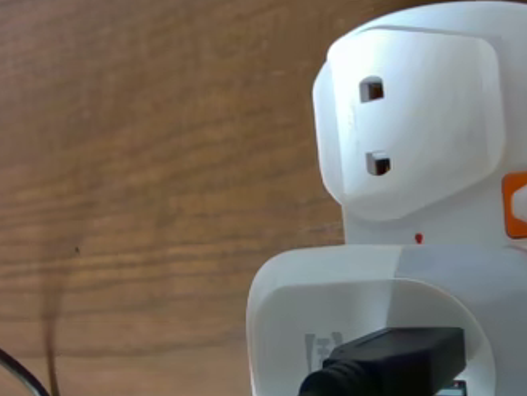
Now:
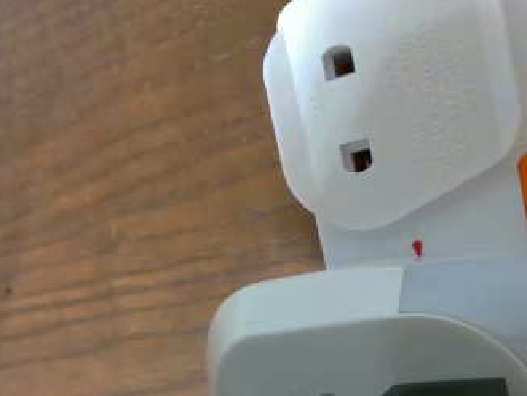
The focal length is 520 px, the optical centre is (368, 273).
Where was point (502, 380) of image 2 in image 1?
[461, 330]
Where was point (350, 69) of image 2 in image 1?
[380, 95]
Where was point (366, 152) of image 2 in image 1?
[386, 160]
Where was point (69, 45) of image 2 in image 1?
[154, 51]
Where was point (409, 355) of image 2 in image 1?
[398, 307]
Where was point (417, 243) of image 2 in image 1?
[419, 235]
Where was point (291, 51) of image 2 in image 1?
[335, 77]
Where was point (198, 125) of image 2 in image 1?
[253, 126]
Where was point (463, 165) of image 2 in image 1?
[459, 177]
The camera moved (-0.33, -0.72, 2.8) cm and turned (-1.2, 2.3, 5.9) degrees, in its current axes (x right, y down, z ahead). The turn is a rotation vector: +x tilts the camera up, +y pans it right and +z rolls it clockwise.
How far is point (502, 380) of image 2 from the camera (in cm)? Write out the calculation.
In image 1: (461, 330)
Lens distortion: small
Corrected for the turn = (461, 330) rotated by (1.2, -2.3, -5.9) degrees = (444, 310)
Parallax in y = 310 - 380 = -70 px
Pixels from centre = 310 - 273 = 37 px
Depth = (focal length * move down - pixels from centre * move ahead) / parallax = (520 * (-0.72) - 37 * 2.8) / (-70) = (-374.4 - 103.6) / (-70) = -478 / (-70) = 6.8 cm
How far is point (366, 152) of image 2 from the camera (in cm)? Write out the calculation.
In image 1: (386, 160)
Lens distortion: small
Corrected for the turn = (386, 160) rotated by (1.2, -2.3, -5.9) degrees = (353, 148)
Parallax in x = 353 - 366 = -13 px
Pixels from centre = 353 - 368 = -15 px
Depth = (focal length * move right - pixels from centre * move ahead) / parallax = (520 * (-0.33) - (-15) * 2.8) / (-13) = (-171.6 - (-42)) / (-13) = -129.6 / (-13) = 10.0 cm
